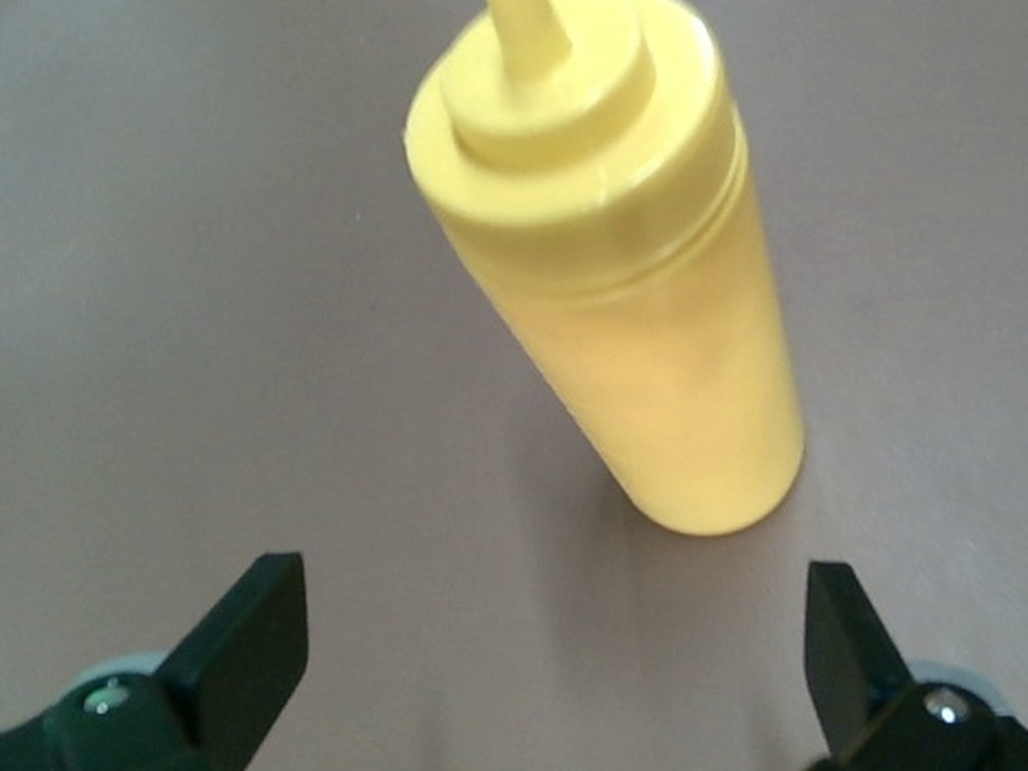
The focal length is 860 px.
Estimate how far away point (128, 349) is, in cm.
38.3
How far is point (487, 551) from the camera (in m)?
0.284
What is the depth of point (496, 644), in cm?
26.6
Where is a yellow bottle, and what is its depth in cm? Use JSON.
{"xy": [573, 139], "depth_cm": 13.9}
